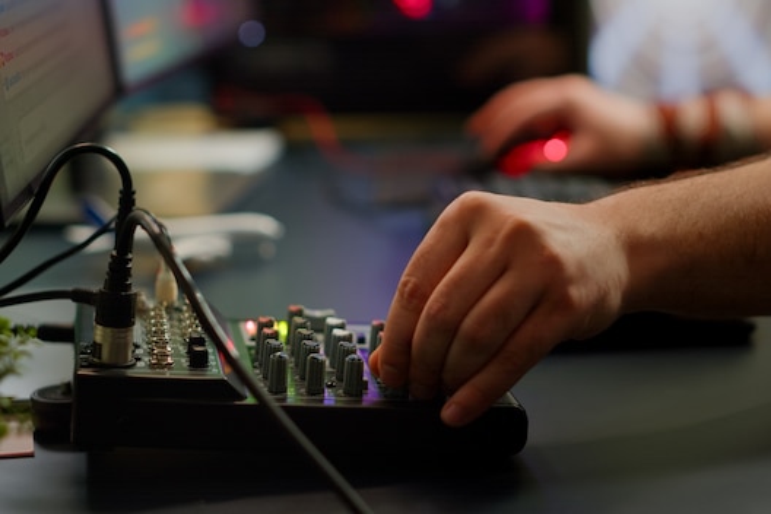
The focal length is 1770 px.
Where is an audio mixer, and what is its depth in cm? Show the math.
Location: (286, 371)
Endpoints: (76, 371), (523, 419)
Size in the image = sqrt((523 - 76)^2 + (419 - 371)^2) = 450 px
Actual size: about 21.3 cm
Distance = focal length * actual size / size in the image = 1770 * 21.3 / 450 = 83.8 cm
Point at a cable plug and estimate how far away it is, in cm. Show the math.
Location: (116, 314)
Endpoints: (111, 365), (120, 254)
Size in the image = sqrt((120 - 111)^2 + (365 - 254)^2) = 111 px
Actual size: about 5.2 cm
Distance = focal length * actual size / size in the image = 1770 * 5.2 / 111 = 82.9 cm
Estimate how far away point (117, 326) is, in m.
0.828
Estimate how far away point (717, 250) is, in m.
0.948
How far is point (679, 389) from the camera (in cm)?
98.3
